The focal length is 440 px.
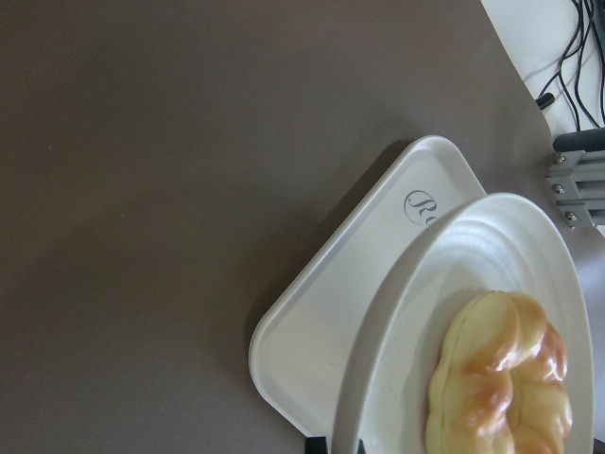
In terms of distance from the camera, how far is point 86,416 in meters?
0.218

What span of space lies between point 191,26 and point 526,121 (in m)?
0.293

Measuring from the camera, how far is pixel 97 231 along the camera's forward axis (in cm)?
21.9

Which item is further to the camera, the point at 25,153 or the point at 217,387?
the point at 217,387

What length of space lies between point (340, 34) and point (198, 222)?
0.510 feet

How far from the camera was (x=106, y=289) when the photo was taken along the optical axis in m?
0.222

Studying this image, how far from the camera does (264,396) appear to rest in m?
0.255

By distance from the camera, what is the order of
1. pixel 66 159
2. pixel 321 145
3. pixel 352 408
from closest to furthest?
1. pixel 352 408
2. pixel 66 159
3. pixel 321 145

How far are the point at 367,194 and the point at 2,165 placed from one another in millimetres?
203

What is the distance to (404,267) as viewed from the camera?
0.174 m

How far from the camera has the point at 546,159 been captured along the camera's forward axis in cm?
39.7

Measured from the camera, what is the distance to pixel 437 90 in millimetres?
331

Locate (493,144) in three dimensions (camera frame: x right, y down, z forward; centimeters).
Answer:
(15.8, -7.1, 36.4)

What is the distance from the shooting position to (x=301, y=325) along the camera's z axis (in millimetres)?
276

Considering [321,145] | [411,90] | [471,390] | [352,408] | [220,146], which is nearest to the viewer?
[352,408]

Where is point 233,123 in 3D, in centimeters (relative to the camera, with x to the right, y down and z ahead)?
(-4.0, -6.1, 25.3)

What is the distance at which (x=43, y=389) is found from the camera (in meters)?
0.208

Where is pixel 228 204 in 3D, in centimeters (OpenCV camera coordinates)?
(-4.3, -1.4, 25.3)

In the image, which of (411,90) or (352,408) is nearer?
(352,408)

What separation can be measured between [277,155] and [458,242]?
11.7 centimetres

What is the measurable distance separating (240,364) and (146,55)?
0.585 ft

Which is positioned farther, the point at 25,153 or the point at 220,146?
the point at 220,146

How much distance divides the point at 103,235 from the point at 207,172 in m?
0.064
